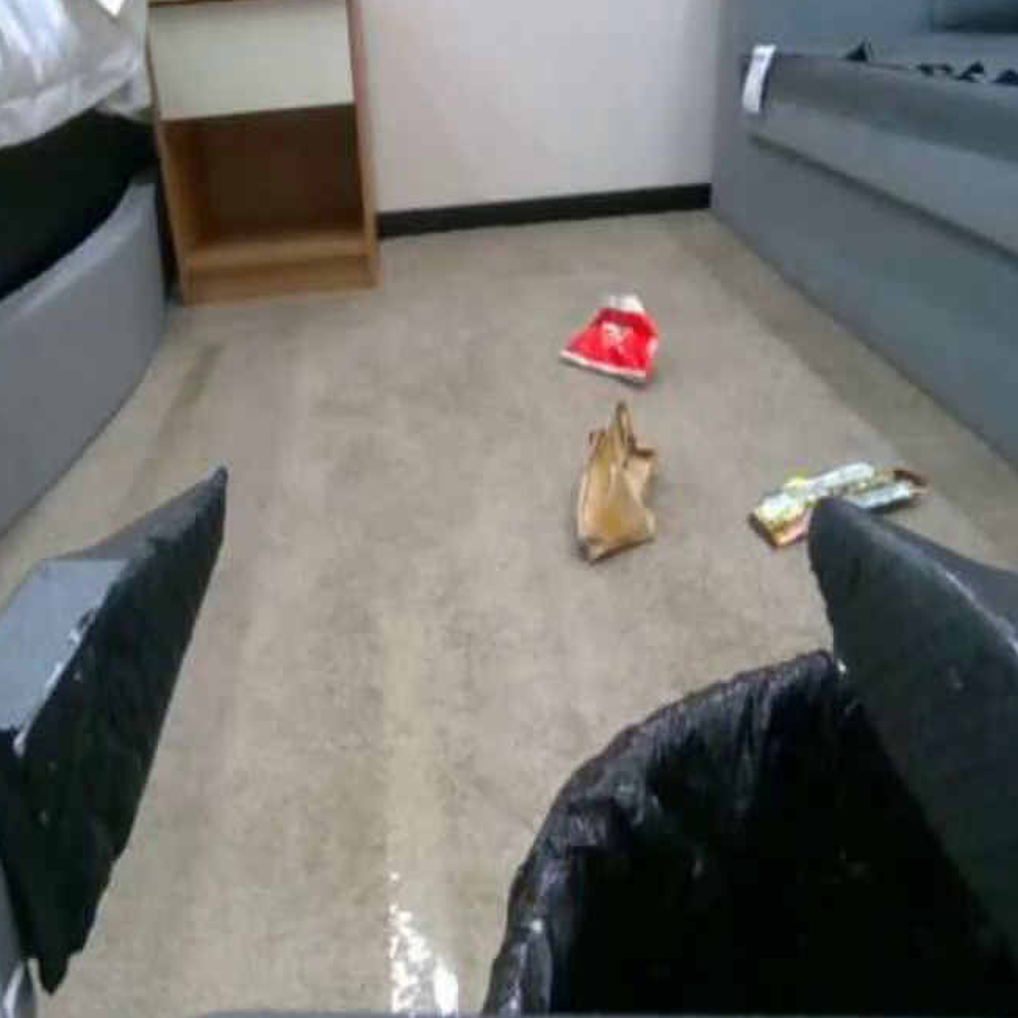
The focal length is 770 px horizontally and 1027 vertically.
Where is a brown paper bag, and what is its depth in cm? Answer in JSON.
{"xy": [616, 523], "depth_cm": 83.1}
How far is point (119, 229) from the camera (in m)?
1.262
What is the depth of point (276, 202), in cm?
178.5
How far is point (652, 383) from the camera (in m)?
1.159
